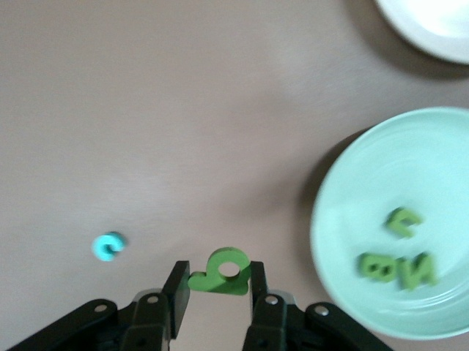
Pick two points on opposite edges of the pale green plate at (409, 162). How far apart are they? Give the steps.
Actual size ~ 18.4 cm
Opposite edges: (389, 119), (389, 334)
Size in the image = 334 - 119 = 215 px
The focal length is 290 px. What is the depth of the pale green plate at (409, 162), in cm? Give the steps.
Depth = focal length * actual size / size in the image = 290 * 18.4 / 215 = 24.8 cm
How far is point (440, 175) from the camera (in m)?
0.254
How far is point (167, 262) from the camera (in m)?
0.267
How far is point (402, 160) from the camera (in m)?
0.252
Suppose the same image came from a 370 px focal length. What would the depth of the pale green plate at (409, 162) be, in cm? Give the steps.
Depth = focal length * actual size / size in the image = 370 * 18.4 / 215 = 31.7 cm
